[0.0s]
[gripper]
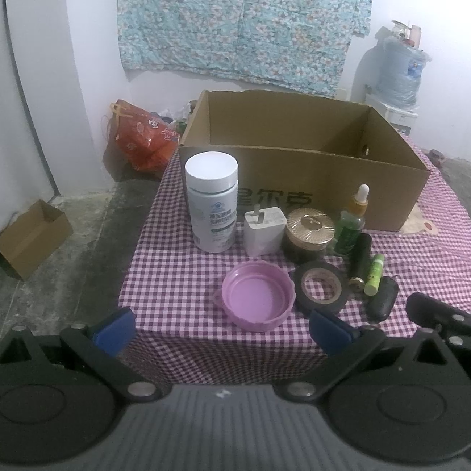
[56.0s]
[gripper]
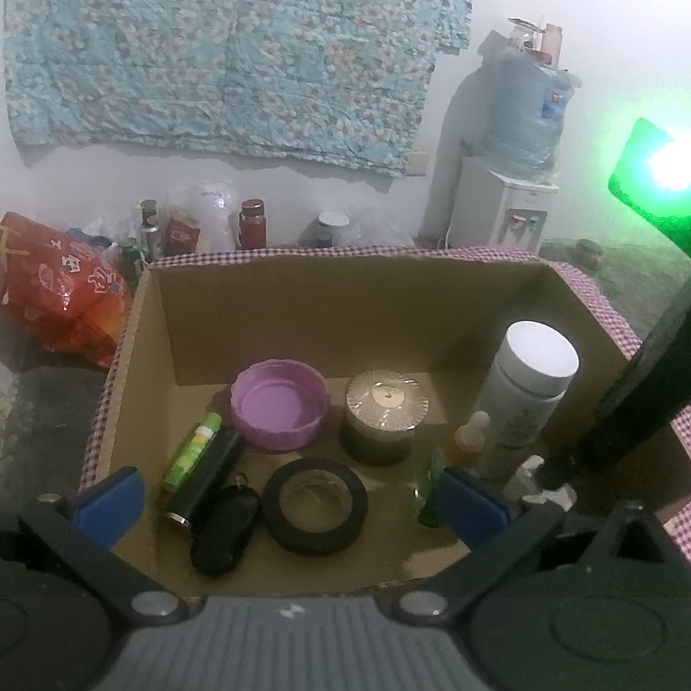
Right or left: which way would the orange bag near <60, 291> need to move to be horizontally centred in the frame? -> right
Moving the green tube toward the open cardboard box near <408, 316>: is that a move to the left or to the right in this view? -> right
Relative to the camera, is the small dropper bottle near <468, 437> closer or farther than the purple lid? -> closer
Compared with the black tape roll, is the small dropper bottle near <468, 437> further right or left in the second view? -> right
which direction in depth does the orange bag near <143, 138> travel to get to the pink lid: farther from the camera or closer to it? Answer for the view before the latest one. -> closer
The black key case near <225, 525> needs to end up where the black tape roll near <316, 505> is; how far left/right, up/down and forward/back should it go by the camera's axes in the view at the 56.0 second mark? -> right: 56 millimetres, up: 7 millimetres, forward: 20 millimetres
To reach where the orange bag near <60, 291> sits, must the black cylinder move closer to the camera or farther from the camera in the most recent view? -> farther
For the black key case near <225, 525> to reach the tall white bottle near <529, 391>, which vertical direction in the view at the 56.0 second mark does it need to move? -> up
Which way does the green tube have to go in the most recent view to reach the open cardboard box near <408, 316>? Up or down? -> up
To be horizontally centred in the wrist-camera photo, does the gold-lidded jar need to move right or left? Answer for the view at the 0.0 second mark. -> left
